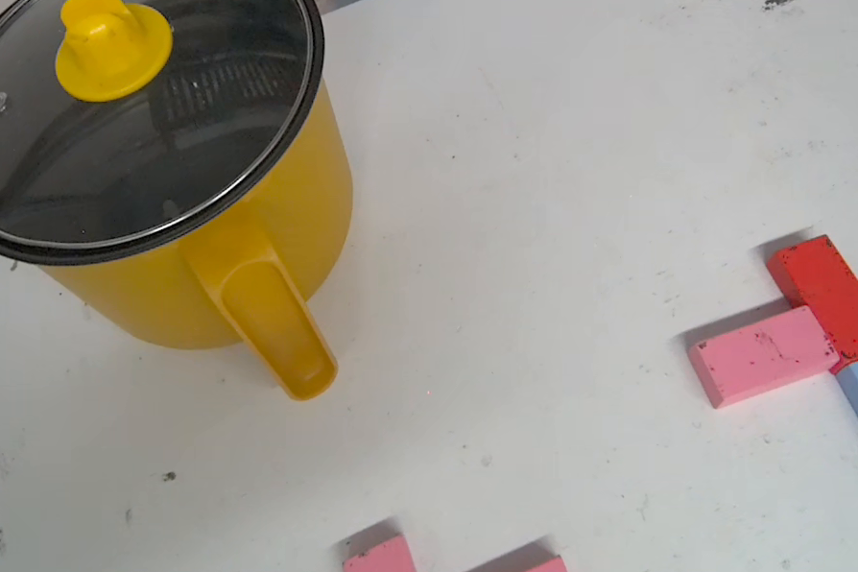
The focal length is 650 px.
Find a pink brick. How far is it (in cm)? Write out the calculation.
Position in the image: (775, 352)
Edges: (700, 379), (825, 334)
Span in pixels = sqrt((825 - 700)^2 + (379 - 334)^2) = 133 px
Physical span ≈ 6.5 cm
Depth = focal length * physical span / span in pixels = 650 * 6.5 / 133 = 31.8 cm
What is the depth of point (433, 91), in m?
0.424
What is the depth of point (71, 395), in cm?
34.8
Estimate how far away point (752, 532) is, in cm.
28.7
